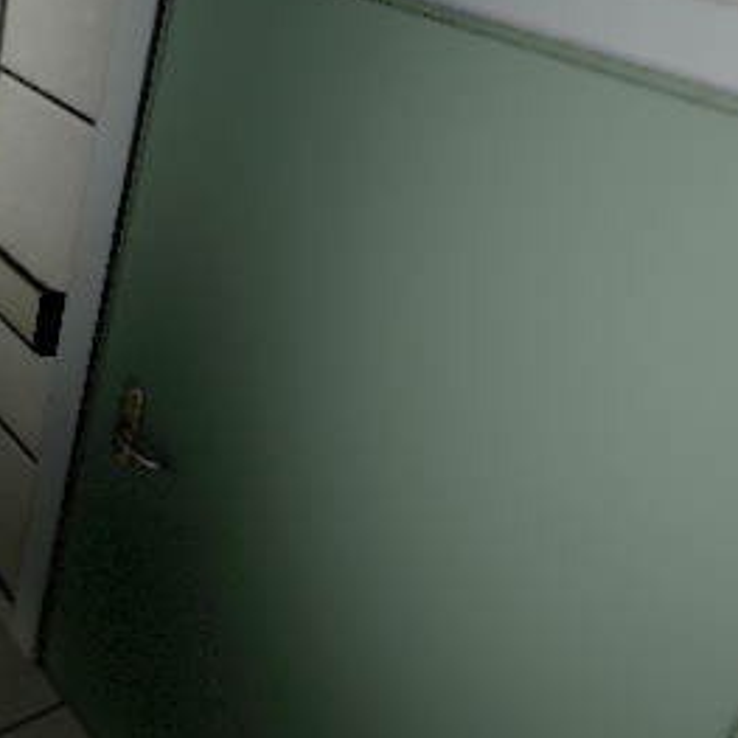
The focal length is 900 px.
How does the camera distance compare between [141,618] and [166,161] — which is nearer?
[166,161]

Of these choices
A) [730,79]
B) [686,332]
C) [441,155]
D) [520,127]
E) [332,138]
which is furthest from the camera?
[332,138]

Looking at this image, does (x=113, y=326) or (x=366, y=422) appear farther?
(x=113, y=326)

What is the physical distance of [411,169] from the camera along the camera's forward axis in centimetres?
150

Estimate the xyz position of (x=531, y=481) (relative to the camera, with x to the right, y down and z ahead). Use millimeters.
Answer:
(240, 167, 1463)

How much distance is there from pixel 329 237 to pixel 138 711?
1.40m

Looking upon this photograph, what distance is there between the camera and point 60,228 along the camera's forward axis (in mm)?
2237

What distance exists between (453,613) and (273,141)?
2.99ft

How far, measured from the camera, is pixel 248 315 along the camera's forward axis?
181 cm

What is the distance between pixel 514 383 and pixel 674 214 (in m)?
0.35

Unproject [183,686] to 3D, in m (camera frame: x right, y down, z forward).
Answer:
(-0.45, 0.75, 2.16)

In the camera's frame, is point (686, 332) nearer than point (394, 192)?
Yes

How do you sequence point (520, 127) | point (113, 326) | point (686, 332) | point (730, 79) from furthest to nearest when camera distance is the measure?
point (113, 326), point (520, 127), point (686, 332), point (730, 79)

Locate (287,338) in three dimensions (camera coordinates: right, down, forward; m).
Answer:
(-0.17, -0.07, 1.75)

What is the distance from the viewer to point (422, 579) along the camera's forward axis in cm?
164

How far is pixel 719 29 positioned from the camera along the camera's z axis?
1166mm

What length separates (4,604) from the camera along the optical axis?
2714mm

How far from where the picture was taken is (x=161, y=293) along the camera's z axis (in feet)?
6.51

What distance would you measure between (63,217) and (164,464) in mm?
716

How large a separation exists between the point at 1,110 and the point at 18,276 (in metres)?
0.48

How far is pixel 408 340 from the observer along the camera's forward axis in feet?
5.15

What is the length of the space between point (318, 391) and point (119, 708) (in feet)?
3.95

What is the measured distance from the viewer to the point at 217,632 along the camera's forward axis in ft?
6.70
